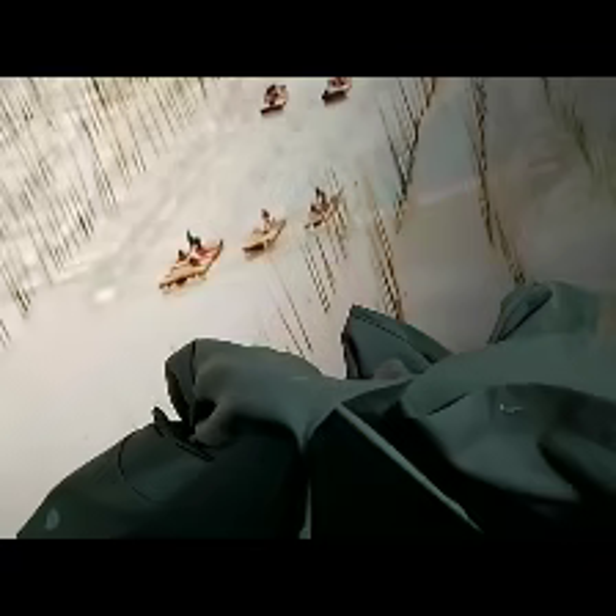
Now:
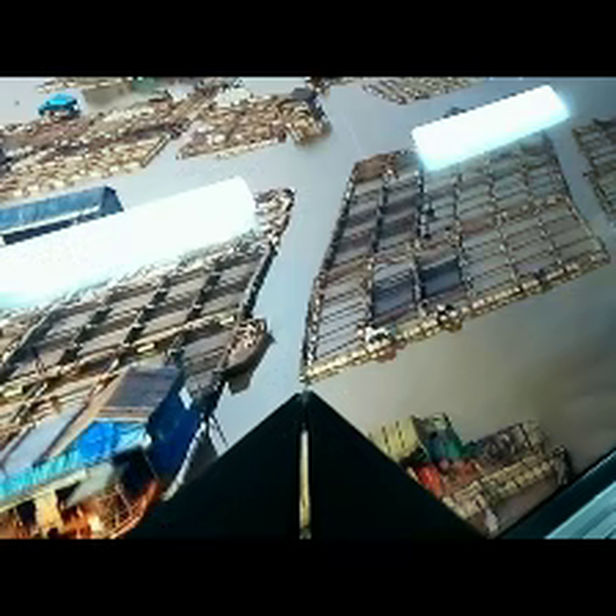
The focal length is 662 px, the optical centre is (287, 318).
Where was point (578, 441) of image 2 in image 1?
out of view
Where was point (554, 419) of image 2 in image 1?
out of view
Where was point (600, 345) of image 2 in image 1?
out of view
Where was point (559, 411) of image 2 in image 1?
out of view
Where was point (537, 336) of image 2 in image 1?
out of view
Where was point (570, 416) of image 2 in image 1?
out of view
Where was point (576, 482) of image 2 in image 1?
out of view
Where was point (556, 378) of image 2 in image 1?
out of view
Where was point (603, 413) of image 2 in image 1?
out of view
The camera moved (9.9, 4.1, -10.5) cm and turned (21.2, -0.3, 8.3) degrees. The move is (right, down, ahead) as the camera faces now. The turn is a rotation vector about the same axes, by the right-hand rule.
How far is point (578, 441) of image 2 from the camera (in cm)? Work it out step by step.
Same point in image 1: out of view, so can't triangulate
Depth by eye ≈ 67.4 cm
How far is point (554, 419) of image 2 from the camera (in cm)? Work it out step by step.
Same point in image 1: out of view, so can't triangulate
Depth by eye ≈ 66.9 cm
